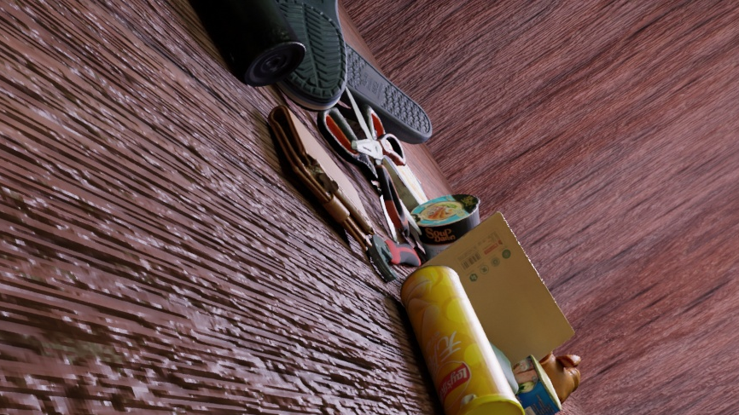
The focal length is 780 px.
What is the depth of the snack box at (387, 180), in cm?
126.6
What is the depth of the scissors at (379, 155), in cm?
102.6
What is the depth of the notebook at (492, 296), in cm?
102.3
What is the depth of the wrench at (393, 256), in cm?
96.9
